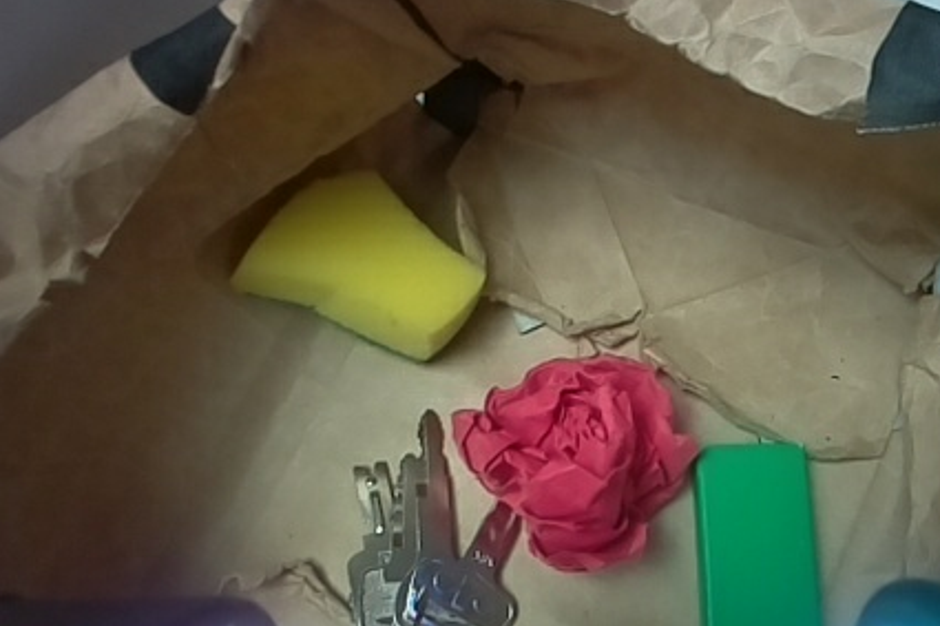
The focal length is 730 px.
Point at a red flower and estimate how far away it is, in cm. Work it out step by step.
Position in the image: (576, 447)
Opposite edges: (533, 367), (638, 556)
Size in pixels = √((638 - 533)² + (556 - 367)²) = 216 px
Real size ≈ 5.5 cm
Depth = focal length · real size / size in pixels = 730 · 5.5 / 216 = 18.6 cm
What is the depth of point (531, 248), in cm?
22.1
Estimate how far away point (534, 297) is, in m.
0.218
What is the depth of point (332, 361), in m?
0.218
